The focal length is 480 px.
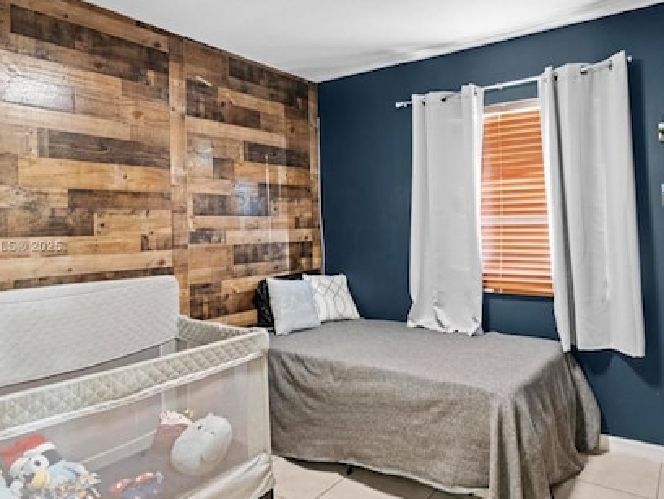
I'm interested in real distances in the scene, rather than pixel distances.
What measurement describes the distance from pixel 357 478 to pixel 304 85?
2951 mm

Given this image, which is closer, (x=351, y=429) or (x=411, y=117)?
(x=351, y=429)

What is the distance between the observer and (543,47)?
2.90 metres

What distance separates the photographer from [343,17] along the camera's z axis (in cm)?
278

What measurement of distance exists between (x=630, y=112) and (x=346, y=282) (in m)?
2.28

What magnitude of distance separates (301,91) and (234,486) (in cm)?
293

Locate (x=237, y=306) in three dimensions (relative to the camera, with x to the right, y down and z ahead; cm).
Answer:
(-64, 40, 344)

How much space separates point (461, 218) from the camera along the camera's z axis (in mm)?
3186

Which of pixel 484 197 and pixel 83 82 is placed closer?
pixel 83 82

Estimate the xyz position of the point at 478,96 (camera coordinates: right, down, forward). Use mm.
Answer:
(968, -1002, 3079)

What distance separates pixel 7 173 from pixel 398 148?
7.81 feet

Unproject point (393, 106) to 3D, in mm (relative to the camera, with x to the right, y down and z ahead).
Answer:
(478, -1078, 3595)

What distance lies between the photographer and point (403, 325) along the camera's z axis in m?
3.41

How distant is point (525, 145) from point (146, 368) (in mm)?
2523

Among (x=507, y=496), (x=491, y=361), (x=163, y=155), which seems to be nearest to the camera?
(x=507, y=496)

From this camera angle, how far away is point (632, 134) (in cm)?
259

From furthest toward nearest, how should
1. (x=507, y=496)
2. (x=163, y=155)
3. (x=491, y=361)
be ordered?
(x=163, y=155), (x=491, y=361), (x=507, y=496)

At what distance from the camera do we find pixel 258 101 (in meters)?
3.61

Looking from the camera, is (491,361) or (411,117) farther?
(411,117)

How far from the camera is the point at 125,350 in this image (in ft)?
8.49

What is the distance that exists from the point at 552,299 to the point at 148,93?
2.75 m

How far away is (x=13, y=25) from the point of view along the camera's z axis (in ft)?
7.97

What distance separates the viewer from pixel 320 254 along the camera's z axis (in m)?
4.09
